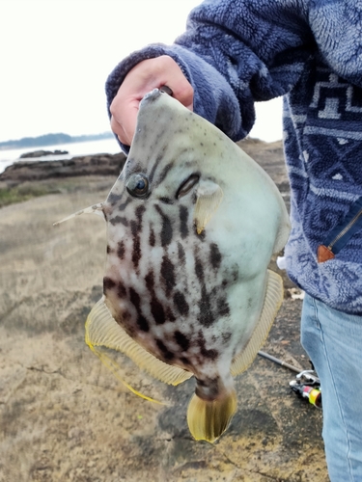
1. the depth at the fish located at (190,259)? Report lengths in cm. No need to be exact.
Maybe 56 cm.
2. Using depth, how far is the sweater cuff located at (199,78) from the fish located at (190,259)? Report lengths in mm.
Estimated: 163 mm.
